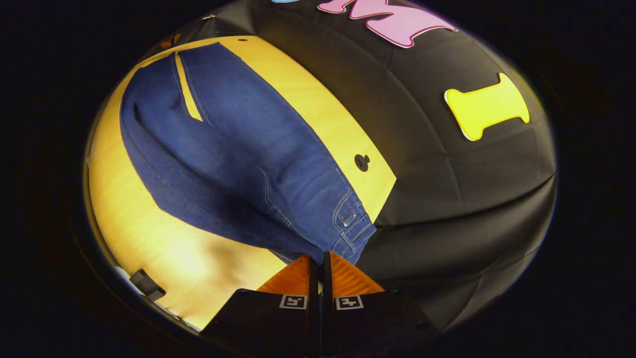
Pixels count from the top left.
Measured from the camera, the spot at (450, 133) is 29.5 cm away.
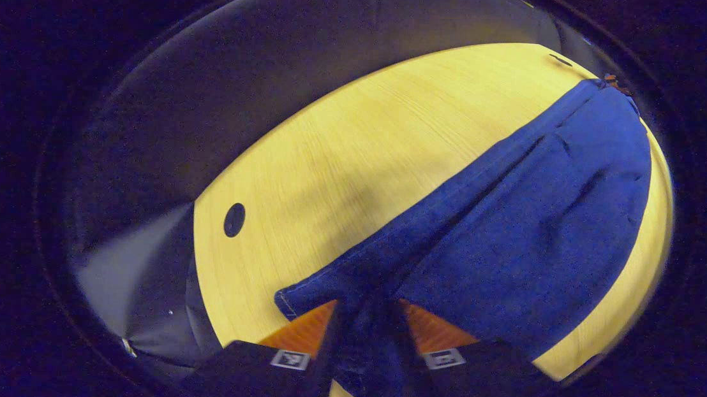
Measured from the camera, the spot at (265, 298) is 18.9 cm away.
